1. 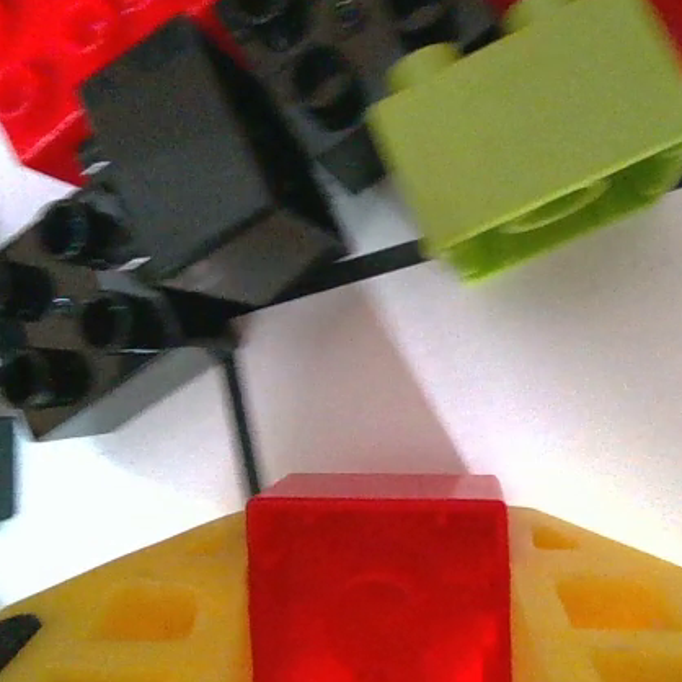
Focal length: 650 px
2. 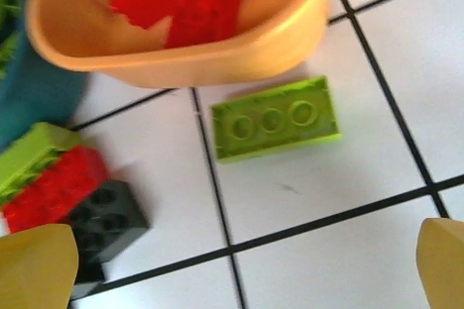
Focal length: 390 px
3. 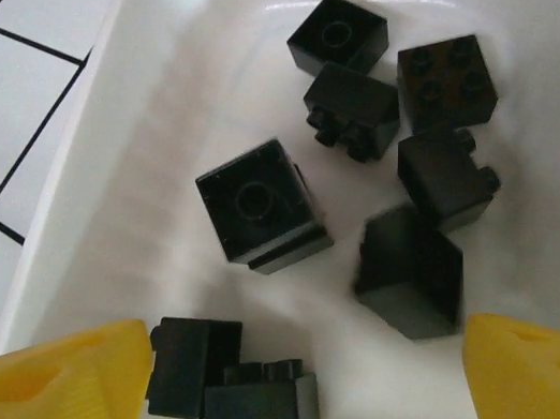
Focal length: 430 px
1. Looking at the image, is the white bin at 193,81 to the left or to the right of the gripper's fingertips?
left
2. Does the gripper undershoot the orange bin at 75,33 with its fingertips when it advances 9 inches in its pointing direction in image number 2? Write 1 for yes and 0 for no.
0
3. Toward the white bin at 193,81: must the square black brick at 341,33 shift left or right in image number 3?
left
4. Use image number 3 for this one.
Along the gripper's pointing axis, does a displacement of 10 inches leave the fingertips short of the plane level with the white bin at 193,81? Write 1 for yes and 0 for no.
0
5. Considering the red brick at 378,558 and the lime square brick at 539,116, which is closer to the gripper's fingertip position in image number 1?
red brick
